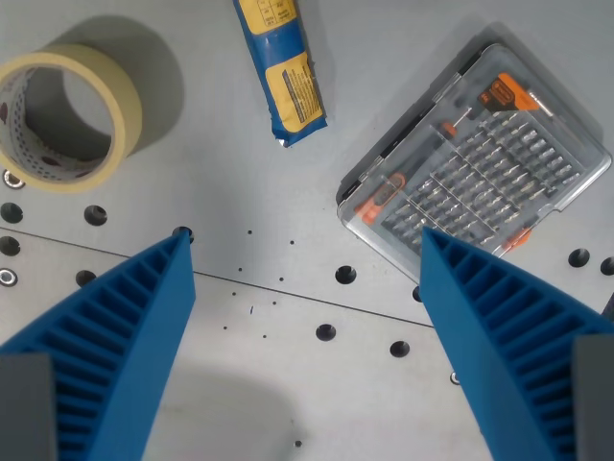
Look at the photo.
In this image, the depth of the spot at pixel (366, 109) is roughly 17.2 inches.
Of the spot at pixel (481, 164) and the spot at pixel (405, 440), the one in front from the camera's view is the spot at pixel (481, 164).
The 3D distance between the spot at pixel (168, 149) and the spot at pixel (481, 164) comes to 9.4 inches.
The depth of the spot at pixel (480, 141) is 16.9 inches.
